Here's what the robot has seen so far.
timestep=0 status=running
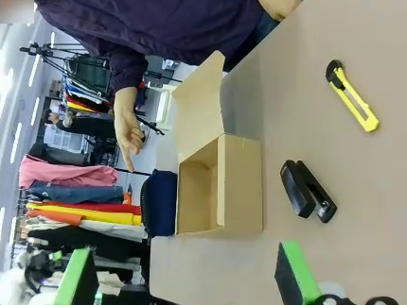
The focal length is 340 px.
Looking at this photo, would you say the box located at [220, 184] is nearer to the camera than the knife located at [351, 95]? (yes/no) no
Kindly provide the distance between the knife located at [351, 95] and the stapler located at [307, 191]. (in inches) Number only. 6.1
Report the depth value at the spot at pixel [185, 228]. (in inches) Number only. 31.9
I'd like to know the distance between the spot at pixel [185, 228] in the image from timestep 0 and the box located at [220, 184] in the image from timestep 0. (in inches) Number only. 9.0
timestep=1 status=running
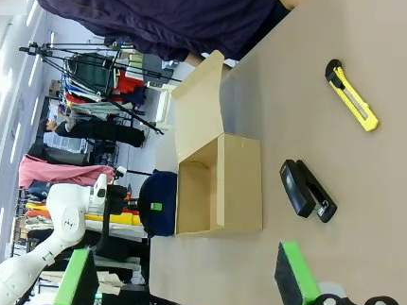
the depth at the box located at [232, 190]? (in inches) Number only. 24.4
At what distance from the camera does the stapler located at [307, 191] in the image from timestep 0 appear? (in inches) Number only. 19.3
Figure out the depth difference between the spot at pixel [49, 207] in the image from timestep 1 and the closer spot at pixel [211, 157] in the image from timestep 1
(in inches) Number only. 5.3
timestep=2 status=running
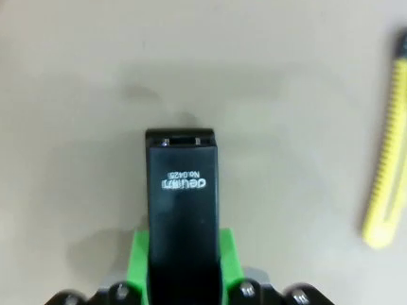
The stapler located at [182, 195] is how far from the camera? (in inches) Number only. 5.0
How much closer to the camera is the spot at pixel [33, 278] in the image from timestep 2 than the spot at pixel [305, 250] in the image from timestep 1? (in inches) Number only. 13.8
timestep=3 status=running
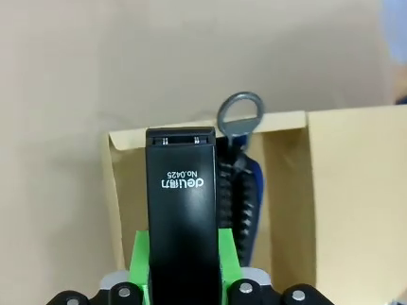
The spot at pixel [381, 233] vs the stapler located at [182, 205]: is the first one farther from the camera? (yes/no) yes
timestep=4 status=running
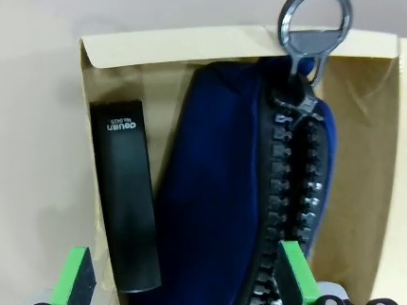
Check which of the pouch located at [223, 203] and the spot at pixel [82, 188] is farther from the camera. spot at pixel [82, 188]
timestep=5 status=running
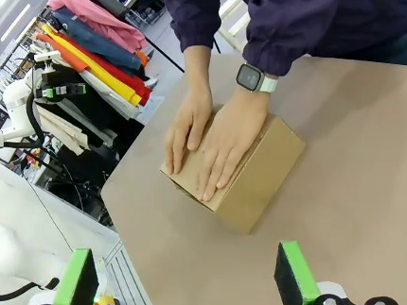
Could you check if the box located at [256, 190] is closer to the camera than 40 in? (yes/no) yes
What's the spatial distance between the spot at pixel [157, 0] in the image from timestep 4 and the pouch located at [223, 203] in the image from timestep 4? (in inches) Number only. 5.7
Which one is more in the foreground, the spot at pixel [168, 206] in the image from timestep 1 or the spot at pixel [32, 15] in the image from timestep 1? spot at pixel [168, 206] in the image from timestep 1
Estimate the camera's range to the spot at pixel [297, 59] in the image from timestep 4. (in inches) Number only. 6.3
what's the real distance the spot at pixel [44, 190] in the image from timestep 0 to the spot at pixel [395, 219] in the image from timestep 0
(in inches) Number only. 83.7
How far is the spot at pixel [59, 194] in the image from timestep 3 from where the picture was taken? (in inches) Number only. 12.4
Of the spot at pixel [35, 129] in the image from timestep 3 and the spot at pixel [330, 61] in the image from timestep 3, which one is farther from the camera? spot at pixel [330, 61] in the image from timestep 3
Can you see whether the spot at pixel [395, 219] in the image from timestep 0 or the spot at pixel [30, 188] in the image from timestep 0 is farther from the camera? spot at pixel [30, 188] in the image from timestep 0
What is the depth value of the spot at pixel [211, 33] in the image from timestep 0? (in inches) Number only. 30.8
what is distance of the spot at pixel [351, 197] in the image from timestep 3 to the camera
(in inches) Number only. 12.9
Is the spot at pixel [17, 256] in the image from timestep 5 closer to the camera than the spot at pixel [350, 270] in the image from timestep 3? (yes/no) no
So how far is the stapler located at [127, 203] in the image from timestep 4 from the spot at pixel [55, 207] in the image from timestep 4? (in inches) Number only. 3.0
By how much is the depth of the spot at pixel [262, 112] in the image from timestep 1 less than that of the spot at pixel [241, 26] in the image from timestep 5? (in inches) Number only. 89.6
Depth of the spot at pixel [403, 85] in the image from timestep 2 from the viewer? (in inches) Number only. 7.2
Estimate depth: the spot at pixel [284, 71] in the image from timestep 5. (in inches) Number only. 18.4
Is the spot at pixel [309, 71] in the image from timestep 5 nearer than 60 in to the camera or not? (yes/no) yes
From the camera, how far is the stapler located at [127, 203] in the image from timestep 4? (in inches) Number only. 7.5
